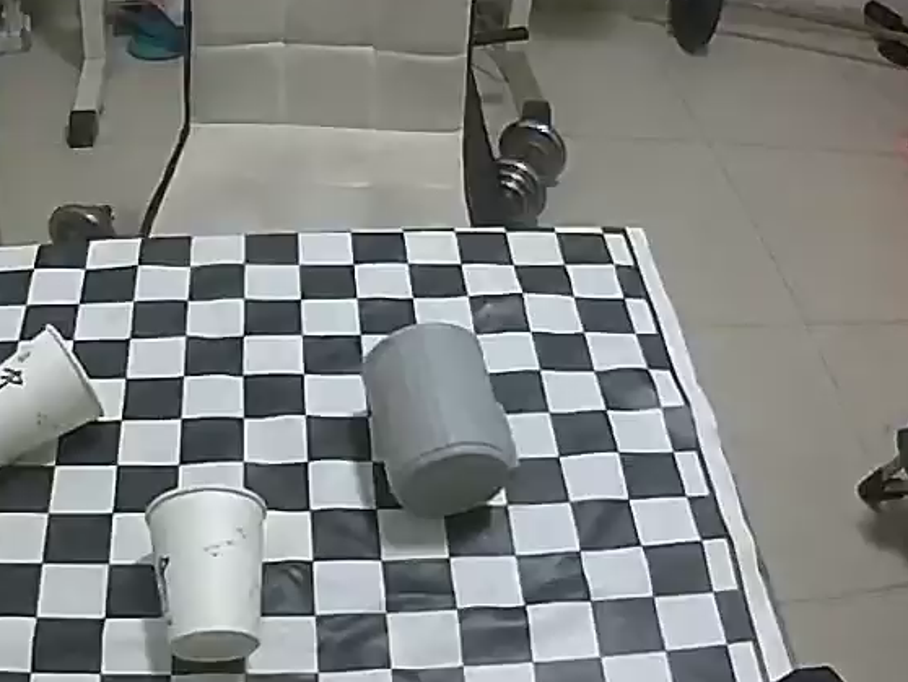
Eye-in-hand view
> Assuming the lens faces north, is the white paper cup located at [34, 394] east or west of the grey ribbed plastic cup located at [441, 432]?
west
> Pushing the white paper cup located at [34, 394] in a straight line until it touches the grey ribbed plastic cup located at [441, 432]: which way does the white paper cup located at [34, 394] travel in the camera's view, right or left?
right
